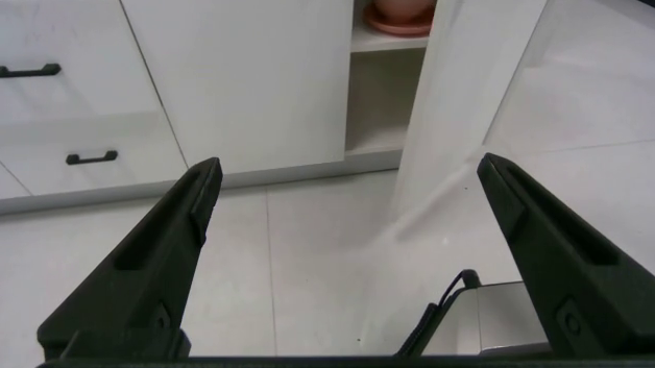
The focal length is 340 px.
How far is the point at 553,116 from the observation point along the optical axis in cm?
122.8

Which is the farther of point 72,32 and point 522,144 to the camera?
point 522,144

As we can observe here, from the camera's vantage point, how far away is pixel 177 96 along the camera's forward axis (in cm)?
69.8

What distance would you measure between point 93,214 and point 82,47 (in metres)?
0.478

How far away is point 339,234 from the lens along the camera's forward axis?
86.3cm

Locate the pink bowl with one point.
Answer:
[398,6]

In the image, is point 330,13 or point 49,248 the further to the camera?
point 49,248

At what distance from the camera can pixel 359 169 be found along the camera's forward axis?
0.992 metres

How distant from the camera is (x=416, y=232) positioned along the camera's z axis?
2.856 feet

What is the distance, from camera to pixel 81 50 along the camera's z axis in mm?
603

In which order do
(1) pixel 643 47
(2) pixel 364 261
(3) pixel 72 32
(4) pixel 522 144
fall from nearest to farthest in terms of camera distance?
(3) pixel 72 32 < (2) pixel 364 261 < (4) pixel 522 144 < (1) pixel 643 47

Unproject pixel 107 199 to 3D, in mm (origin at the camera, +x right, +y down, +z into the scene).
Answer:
(-587, 42, 924)

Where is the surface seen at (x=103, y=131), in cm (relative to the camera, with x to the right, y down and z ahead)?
(-47.1, -11.0, 73.0)

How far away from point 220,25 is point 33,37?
303 millimetres

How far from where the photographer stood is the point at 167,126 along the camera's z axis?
0.744 metres

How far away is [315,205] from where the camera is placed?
0.919 meters

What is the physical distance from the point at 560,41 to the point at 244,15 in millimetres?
1632

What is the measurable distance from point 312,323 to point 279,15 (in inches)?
23.63
